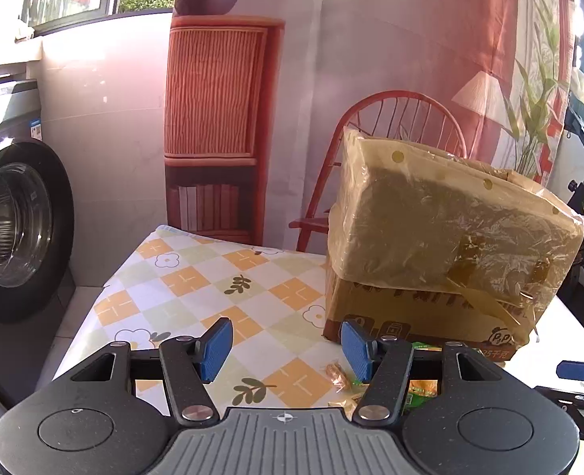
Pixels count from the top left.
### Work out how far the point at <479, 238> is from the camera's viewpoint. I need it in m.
0.245 meters.

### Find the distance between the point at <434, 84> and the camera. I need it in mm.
568 millimeters.

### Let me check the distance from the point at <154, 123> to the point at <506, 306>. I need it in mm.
924 millimeters.

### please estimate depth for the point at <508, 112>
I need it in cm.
63.6 centimeters.

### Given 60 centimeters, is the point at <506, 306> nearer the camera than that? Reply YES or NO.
YES.

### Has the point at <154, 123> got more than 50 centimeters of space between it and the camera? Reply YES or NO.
YES.

